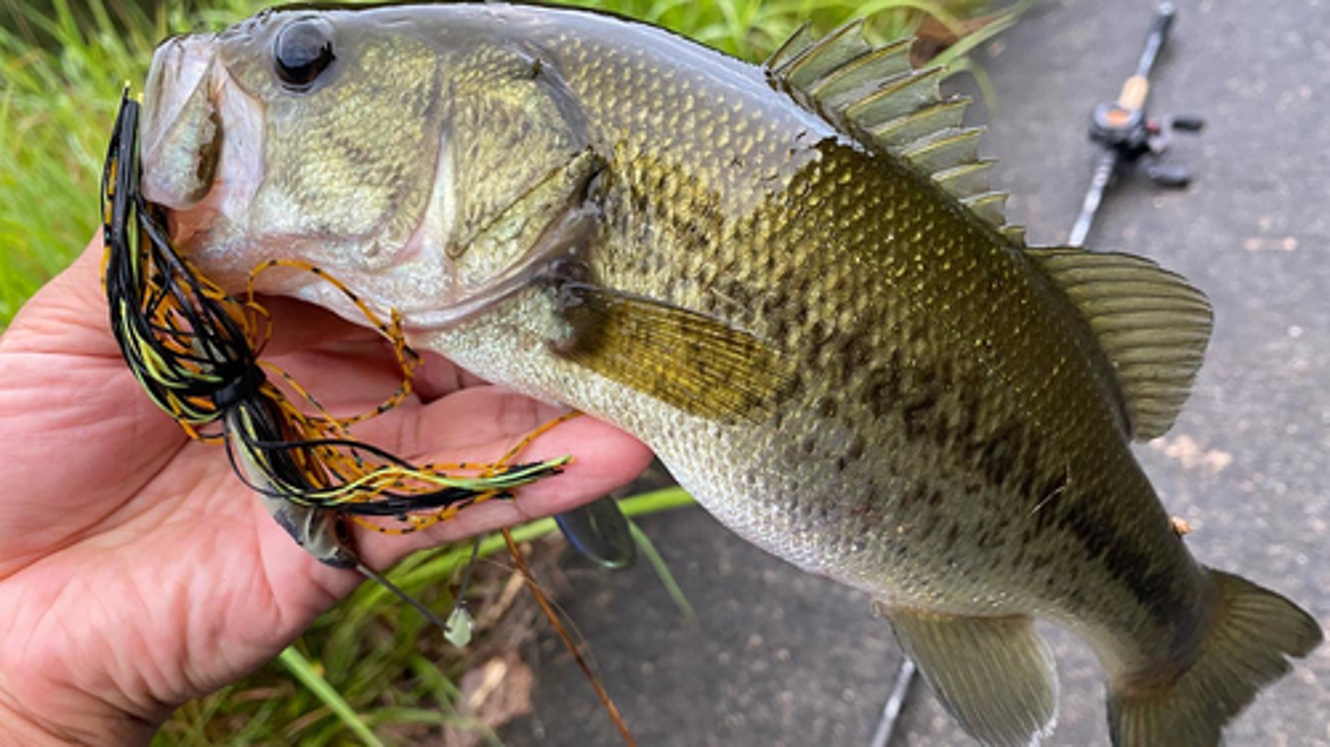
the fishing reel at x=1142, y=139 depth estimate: 0.99 meters
